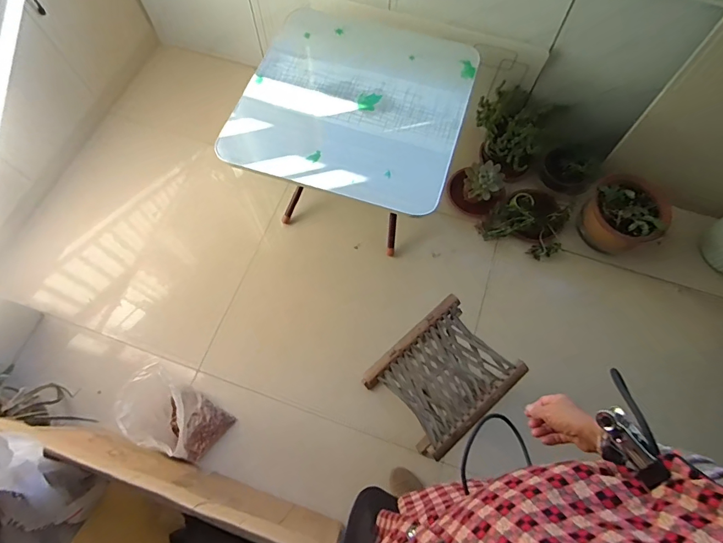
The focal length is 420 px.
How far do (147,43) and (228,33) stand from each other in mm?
404

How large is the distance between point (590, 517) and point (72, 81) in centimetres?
197.2

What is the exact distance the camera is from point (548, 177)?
64.44 inches

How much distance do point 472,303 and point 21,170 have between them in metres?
1.664

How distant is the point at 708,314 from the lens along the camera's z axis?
151.5cm

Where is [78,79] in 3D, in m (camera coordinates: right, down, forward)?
(-1.069, -0.727, 1.582)

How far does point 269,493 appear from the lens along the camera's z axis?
1311 mm

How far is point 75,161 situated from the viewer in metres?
1.683

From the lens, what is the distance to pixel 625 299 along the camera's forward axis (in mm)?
1530

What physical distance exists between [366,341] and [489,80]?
103.6 centimetres

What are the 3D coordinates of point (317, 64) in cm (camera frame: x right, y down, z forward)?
(-12.9, -60.1, 121.0)

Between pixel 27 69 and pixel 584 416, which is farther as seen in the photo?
pixel 27 69

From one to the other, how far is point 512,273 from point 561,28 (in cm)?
81.1

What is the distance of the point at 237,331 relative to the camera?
147.1 cm

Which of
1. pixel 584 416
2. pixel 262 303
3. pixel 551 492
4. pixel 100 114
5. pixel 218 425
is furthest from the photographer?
pixel 100 114

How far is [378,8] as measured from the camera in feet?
4.632

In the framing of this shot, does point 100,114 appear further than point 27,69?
Yes

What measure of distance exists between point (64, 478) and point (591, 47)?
1.860 m

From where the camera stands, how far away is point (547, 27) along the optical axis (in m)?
1.274

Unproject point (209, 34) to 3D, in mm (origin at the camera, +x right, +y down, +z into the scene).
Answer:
(-651, -1016, 1781)

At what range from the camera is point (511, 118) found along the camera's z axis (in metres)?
1.580

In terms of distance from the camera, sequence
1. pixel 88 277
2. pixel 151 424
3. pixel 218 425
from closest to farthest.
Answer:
1. pixel 151 424
2. pixel 218 425
3. pixel 88 277

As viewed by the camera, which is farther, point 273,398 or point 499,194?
point 499,194
